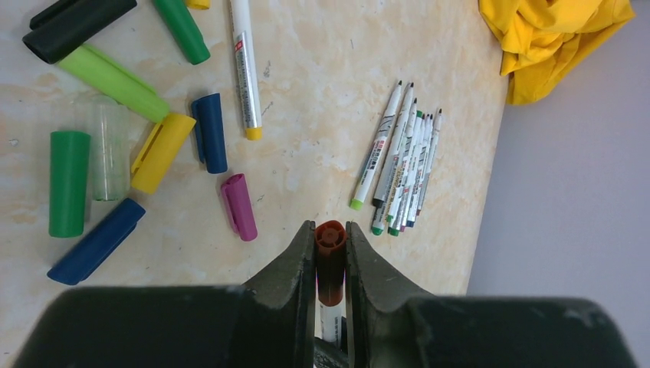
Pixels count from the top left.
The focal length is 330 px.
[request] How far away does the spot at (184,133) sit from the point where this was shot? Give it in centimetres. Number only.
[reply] 16.0
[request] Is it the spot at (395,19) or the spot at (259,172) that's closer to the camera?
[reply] spot at (259,172)
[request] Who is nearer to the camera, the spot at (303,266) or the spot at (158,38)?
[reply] spot at (303,266)
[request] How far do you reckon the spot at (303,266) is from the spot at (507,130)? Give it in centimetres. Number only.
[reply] 76.0
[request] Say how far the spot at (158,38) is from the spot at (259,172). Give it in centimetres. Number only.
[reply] 9.2
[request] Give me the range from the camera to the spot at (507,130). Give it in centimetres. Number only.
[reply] 72.4
